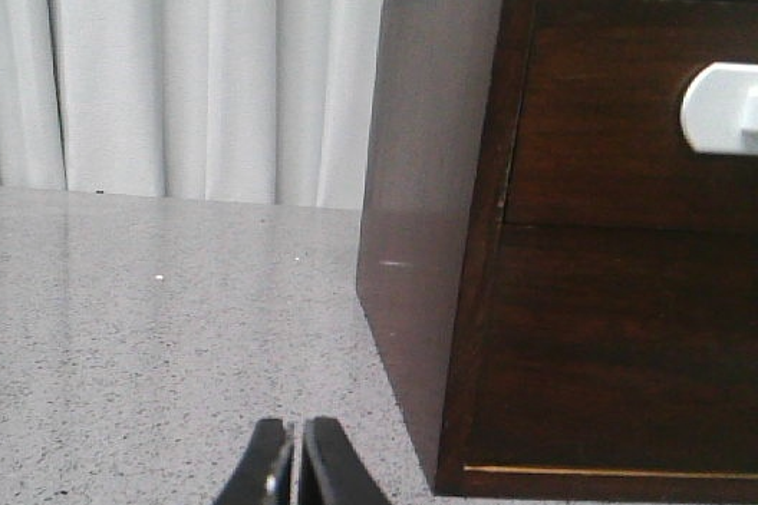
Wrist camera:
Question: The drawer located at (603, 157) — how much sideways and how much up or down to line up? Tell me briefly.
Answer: Shift it 111 mm to the right and 20 mm up.

